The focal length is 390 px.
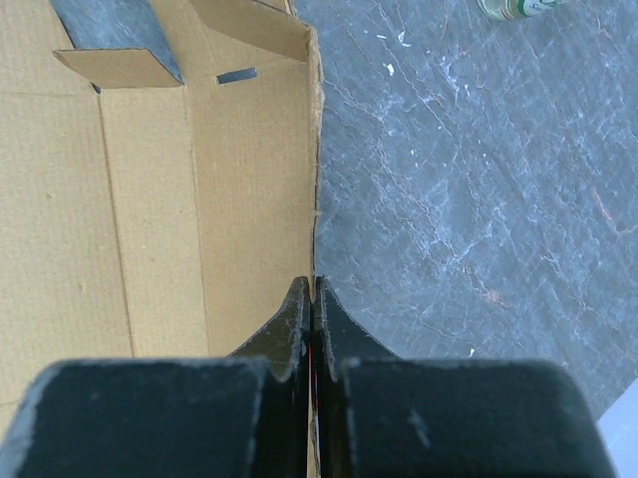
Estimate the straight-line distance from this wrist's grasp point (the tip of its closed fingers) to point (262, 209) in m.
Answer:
0.10

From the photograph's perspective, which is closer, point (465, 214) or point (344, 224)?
point (344, 224)

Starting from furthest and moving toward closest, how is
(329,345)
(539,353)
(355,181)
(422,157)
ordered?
(539,353), (422,157), (355,181), (329,345)

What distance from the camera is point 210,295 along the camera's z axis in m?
0.23

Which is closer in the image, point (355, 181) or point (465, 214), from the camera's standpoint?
point (355, 181)

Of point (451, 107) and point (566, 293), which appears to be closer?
point (451, 107)

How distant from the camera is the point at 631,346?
493 millimetres

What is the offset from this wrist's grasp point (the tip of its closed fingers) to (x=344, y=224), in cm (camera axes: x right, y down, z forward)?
(2.3, -3.0, 14.5)

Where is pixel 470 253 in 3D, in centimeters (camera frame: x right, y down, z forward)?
(13.8, 1.2, 35.1)

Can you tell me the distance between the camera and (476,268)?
0.36 meters

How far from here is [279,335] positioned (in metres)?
0.09

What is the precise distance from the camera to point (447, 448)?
30mm

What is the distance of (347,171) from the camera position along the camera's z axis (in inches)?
11.31

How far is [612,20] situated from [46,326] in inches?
21.18

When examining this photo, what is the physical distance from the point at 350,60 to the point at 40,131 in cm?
19.7

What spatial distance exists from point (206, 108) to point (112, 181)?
0.07 meters

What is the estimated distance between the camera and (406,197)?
312mm

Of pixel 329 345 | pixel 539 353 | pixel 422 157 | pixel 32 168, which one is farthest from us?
pixel 539 353

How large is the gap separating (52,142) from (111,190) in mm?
37

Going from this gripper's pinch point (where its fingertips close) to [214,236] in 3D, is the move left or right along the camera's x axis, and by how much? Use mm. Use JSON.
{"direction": "left", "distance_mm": 58}

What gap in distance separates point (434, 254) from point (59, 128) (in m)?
0.28

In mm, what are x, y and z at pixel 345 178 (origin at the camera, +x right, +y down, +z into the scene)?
(21, -45, 288)

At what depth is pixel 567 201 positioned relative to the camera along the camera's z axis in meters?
0.40

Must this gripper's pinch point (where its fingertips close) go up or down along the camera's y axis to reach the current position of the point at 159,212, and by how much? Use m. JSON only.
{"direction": "up", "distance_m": 0.034}

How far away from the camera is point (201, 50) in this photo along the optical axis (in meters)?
0.21

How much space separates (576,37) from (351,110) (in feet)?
0.83

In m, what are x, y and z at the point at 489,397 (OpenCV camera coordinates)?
(0.014, 0.013, 0.032)
